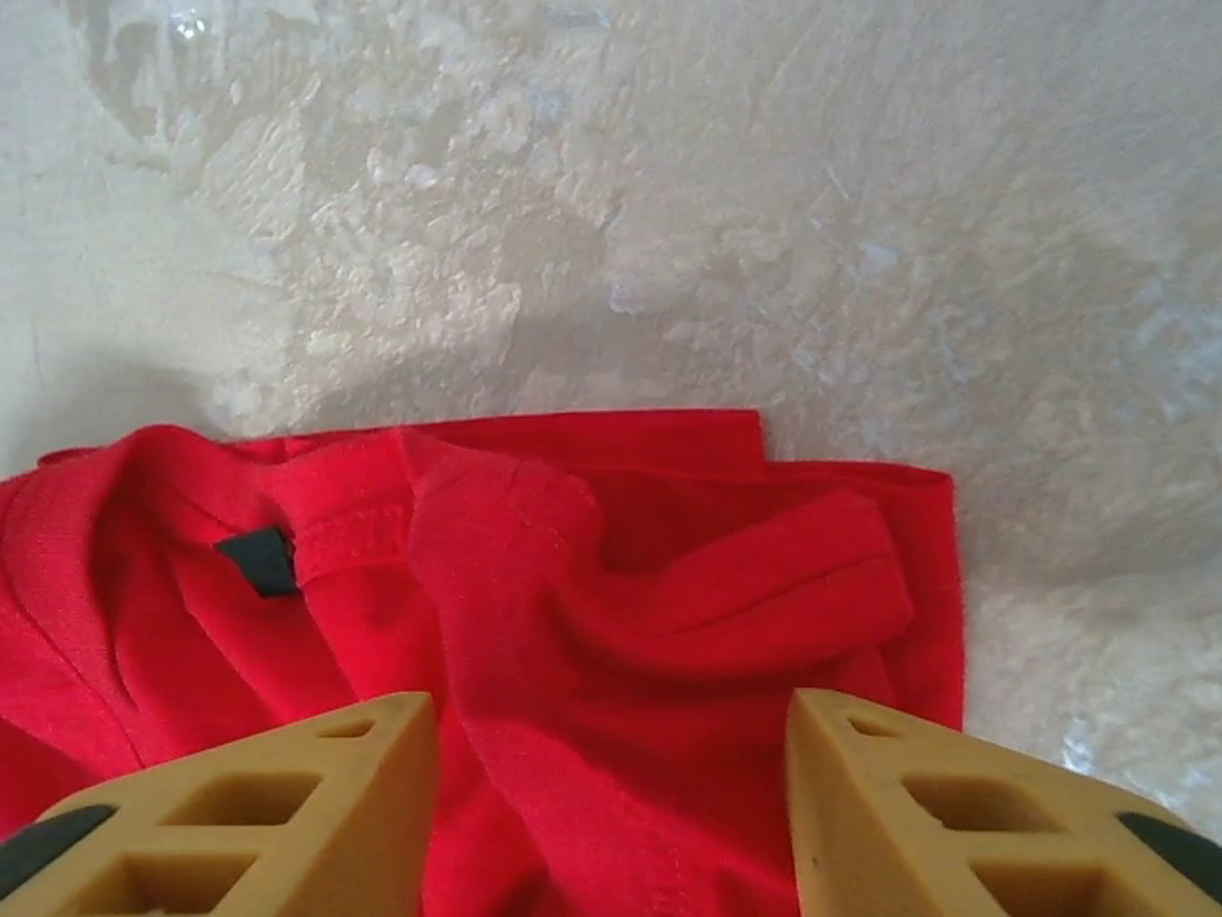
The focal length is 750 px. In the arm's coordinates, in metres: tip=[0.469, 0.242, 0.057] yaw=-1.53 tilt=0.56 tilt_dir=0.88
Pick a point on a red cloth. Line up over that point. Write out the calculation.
Red cloth: pixel (613, 591)
Where the gripper would land: (662, 676)
Error right in the picture ≈ -0.010 m
Error up in the picture ≈ 0.010 m
Picture right, in the arm's axes = (cos(yaw), sin(yaw)) = (cos(-1.53), sin(-1.53)) = (0.041, -0.999)
Picture up, in the arm's axes = (-sin(yaw), cos(yaw)) = (0.999, 0.041)
Move = error right × picture right + error up × picture up = -0.010 × (0.041, -0.999) + 0.010 × (0.999, 0.041) = (0.010, 0.010) m
Target = tip + move = (0.469, 0.242) + (0.010, 0.010) = (0.479, 0.252) m
Distance to move = √(0.010² + 0.010²) = 0.014 m
Lined up to begin with (within 0.02 m)? 0.014 < 0.02, so yes
